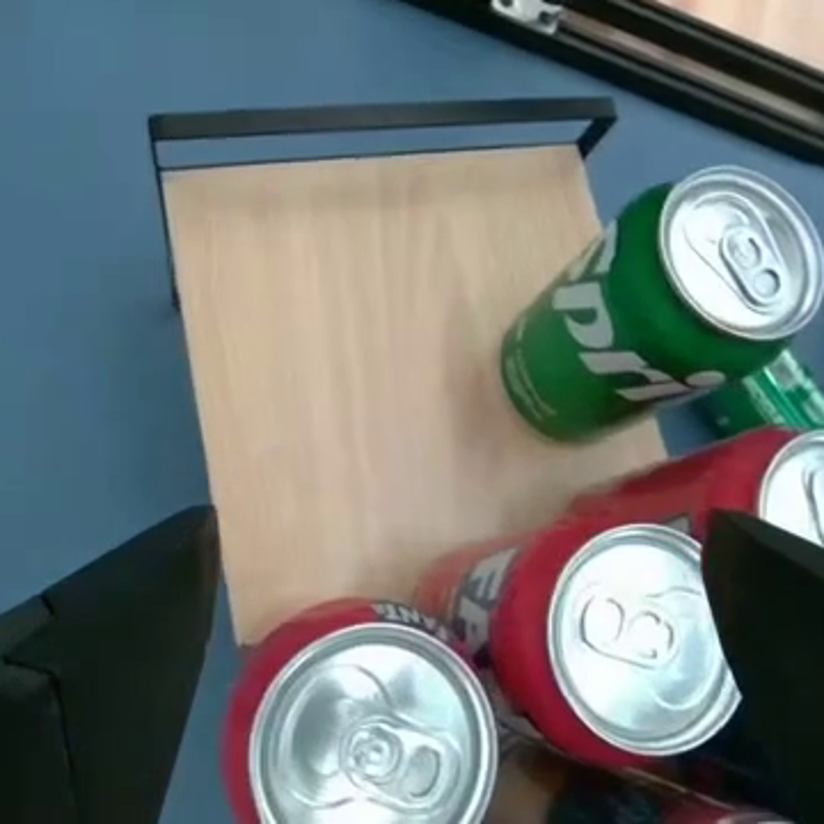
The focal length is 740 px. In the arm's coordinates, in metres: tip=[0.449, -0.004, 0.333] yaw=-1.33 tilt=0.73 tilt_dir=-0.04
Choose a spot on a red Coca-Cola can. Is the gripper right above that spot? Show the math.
Red Coca-Cola can: at (571, 603)
Going straight down, the gripper lands at: (372, 588)
Error right in the image ≈ 0.045 m
Error up in the image ≈ -0.003 m
Image right, in the arm's axes = (cos(yaw), sin(yaw)) = (cos(-1.33), sin(-1.33)) = (0.238, -0.971)
Image up, in the arm's axes = (-sin(yaw), cos(yaw)) = (0.971, 0.238)
Move = error right × image right + error up × image up = 0.045 × (0.238, -0.971) + (-0.003) × (0.971, 0.238) = (0.008, -0.044) m
Target = tip + move = (0.449, -0.004) + (0.008, -0.044) = (0.457, -0.048) m
Distance to move = √(0.008² + (-0.044)²) = 0.045 m
Lined up (within 0.02 m)? 0.045 ≥ 0.02, so no
